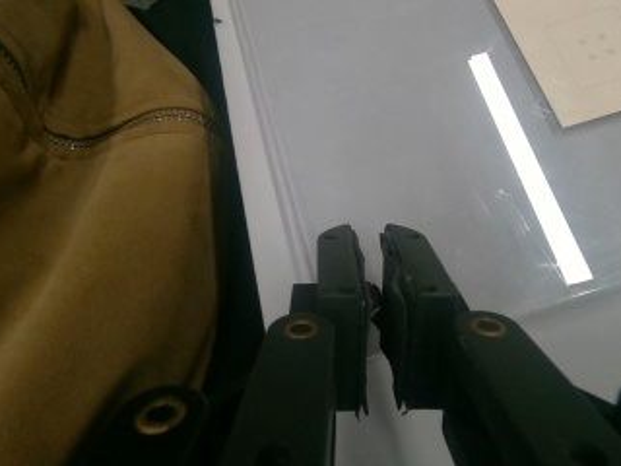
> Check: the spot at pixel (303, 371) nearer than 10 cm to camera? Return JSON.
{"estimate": true}
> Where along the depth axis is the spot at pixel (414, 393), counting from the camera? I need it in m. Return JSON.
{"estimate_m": 0.076}
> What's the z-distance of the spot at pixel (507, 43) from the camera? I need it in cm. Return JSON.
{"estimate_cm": 14.9}
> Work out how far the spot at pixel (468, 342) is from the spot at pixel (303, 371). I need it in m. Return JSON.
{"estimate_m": 0.025}
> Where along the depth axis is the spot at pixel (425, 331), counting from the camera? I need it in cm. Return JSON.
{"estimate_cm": 7.4}
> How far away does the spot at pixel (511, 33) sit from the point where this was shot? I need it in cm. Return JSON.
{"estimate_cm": 14.8}
